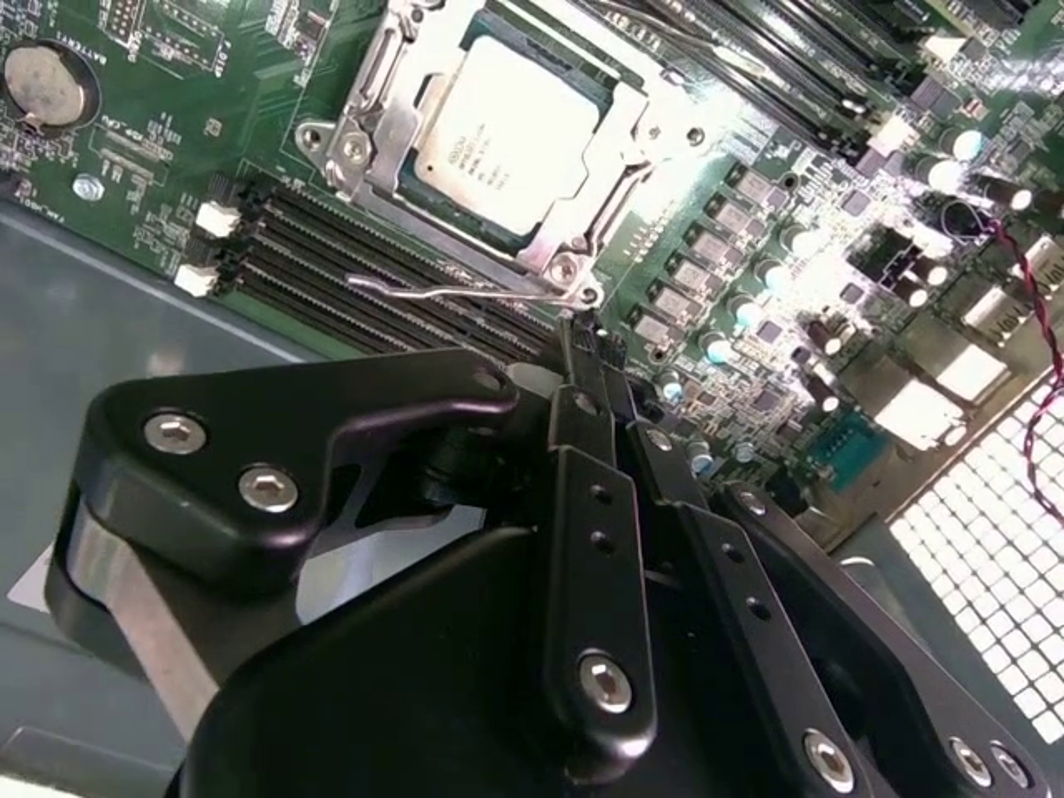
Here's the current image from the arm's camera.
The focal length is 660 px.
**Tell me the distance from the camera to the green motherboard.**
20.9 cm.

